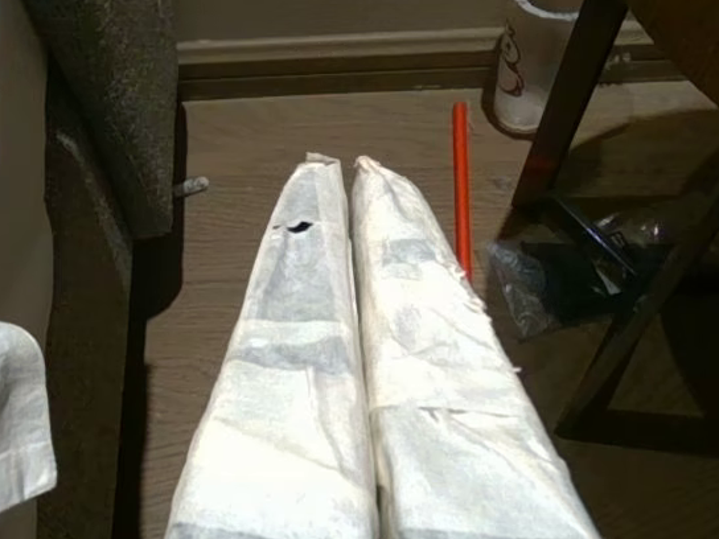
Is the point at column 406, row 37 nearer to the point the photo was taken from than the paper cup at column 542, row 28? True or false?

false

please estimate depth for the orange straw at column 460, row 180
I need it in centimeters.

approx. 93.3 centimeters

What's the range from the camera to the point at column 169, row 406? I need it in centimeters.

approx. 76.3 centimeters

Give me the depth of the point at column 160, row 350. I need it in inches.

approx. 31.0 inches

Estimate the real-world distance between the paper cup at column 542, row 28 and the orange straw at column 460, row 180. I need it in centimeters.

approx. 19.3 centimeters

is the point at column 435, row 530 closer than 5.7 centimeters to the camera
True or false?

false

